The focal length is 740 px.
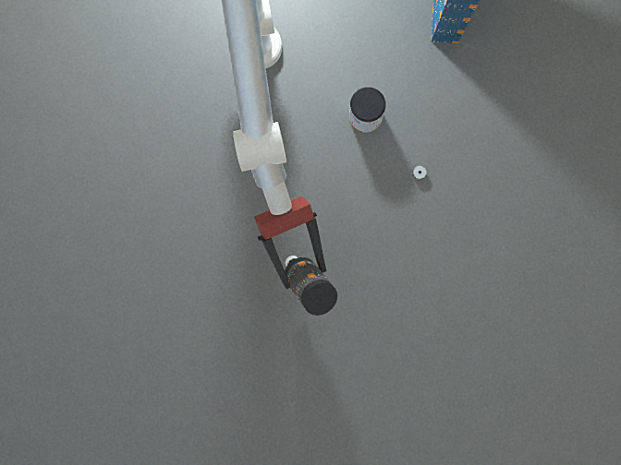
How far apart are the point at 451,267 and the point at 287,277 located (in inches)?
14.90

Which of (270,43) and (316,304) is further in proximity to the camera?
(270,43)

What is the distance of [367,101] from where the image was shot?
60.55 inches

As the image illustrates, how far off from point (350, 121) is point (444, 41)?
0.28 metres

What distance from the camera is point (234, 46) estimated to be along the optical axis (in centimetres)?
124.8

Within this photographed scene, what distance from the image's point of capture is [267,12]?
1447 millimetres

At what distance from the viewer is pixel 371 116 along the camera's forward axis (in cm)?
153.5

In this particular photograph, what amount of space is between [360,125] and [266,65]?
255 millimetres

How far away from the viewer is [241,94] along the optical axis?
128.0 centimetres

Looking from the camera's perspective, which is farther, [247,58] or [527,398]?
[527,398]

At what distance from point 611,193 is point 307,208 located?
705 millimetres

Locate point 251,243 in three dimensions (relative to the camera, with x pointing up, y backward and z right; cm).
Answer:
(-2.3, -163.2, -12.8)

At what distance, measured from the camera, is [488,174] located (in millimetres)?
1629

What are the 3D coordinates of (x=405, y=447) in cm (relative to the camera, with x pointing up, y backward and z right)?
(-46.0, -158.8, 20.3)

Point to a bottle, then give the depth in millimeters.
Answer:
(310, 285), 1396 millimeters

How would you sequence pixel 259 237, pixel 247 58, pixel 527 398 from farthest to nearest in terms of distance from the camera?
pixel 527 398 → pixel 259 237 → pixel 247 58

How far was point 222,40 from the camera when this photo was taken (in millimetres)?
1670

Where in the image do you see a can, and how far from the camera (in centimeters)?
(367, 109), 153.7 centimeters

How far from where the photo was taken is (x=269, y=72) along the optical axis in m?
1.66
